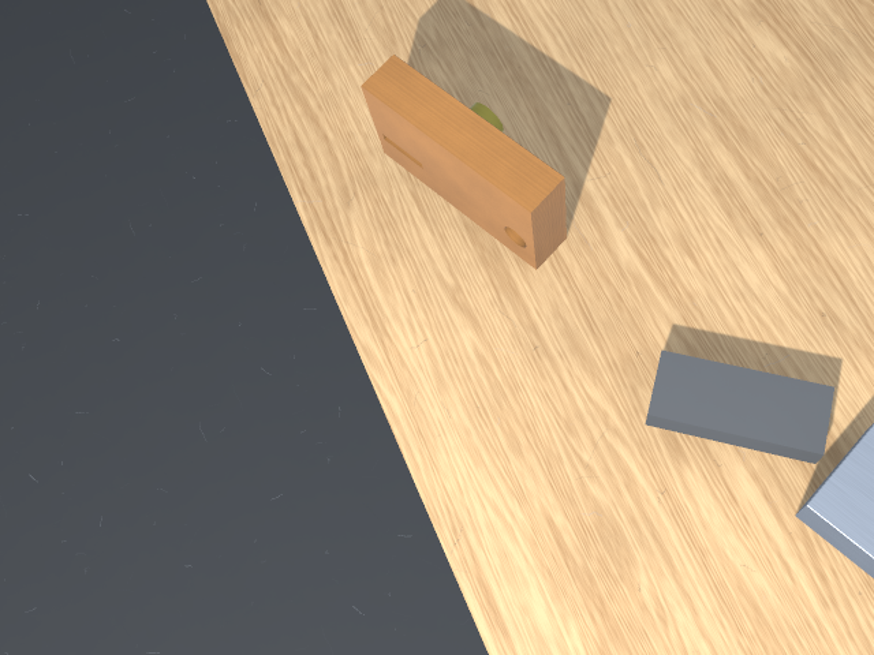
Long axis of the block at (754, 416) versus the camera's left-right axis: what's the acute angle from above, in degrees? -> 16°
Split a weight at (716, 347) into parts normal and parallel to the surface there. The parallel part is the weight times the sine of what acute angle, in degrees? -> 0°
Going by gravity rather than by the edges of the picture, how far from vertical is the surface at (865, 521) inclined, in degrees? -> 90°
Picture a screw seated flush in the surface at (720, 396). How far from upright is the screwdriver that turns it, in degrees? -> 0°
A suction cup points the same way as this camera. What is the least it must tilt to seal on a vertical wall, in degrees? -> 67°
